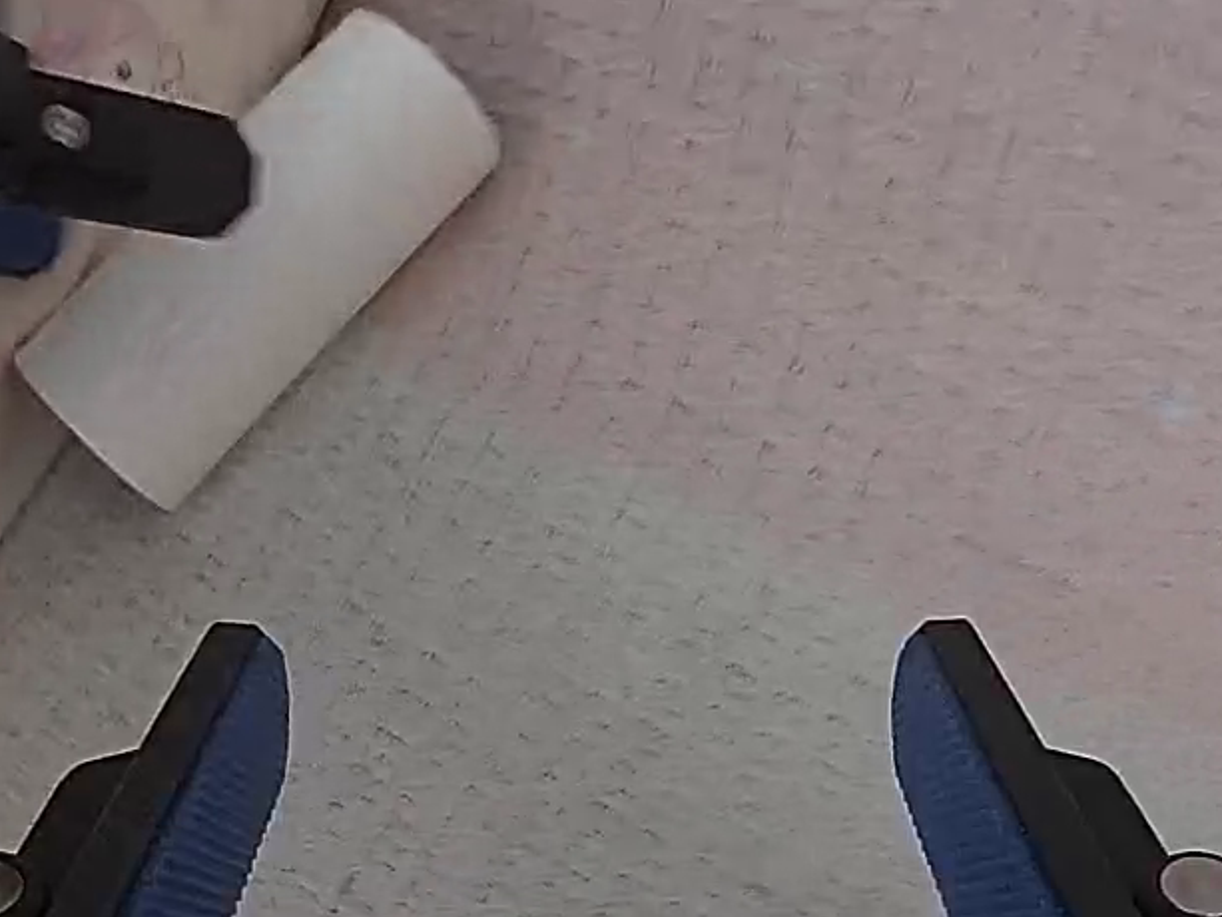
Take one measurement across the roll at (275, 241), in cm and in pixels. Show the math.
Actual span ≈ 10.0 cm
Endpoints: (83, 444), (444, 64)
Apparent span = sqrt((444 - 83)^2 + (444 - 64)^2) = 524 px
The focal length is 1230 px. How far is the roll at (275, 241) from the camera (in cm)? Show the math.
Distance = focal length * actual span / apparent span = 1230 * 10.0 / 524 = 23.5 cm
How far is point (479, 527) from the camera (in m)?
0.227
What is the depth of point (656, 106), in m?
0.225
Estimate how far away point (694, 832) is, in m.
0.191
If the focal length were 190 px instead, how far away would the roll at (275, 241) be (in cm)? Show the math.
Distance = focal length * actual span / apparent span = 190 * 10.0 / 524 = 3.6 cm
